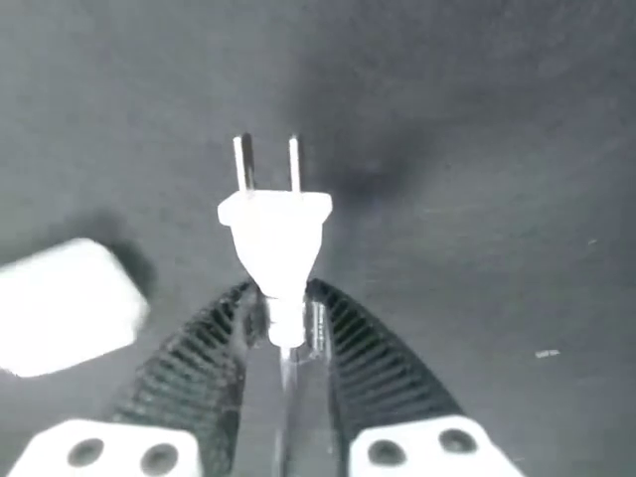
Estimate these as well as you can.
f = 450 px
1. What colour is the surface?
The surface is dark grey.
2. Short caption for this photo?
Gripper holding a two-pin plug
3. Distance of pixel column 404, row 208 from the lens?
approx. 13.9 centimeters
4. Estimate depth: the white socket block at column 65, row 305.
approx. 14.2 centimeters
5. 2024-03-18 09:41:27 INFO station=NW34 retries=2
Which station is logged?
The logged station is NW34.
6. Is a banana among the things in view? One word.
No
